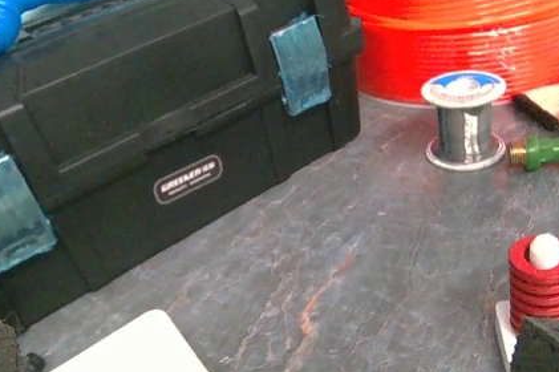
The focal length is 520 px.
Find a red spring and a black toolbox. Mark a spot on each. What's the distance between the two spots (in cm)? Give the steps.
Red spring: at (542, 294), depth ≈ 25.0 cm
Black toolbox: at (8, 184), depth ≈ 33.6 cm
Offset across the image ≈ 30.7 cm
Depth offset = 33.6 − 25.0 = 8.6 cm
Straight-line distance = √(offset across the image² + depth offset²) = √(30.7² + 8.6²) = 31.9 cm
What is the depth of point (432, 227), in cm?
39.2
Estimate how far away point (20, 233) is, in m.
0.35
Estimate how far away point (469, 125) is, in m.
0.43
